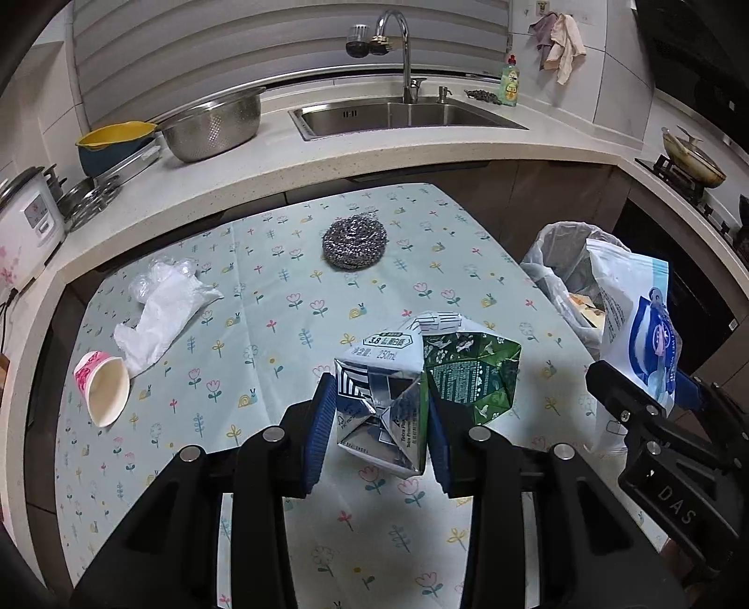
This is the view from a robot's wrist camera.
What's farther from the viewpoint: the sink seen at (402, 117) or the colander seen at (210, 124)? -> The sink is further.
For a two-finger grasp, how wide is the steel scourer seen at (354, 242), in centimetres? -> About 7.5 cm, judging by the image.
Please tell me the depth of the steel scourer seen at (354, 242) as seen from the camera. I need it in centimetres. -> Somewhere near 31.1 cm.
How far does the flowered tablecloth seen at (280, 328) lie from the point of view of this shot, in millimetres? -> The flowered tablecloth seen at (280, 328) sits about 279 mm away.
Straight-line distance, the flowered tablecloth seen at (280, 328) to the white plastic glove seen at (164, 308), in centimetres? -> 16.0 cm or so.
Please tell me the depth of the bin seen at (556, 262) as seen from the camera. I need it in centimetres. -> 44.6 cm or so.
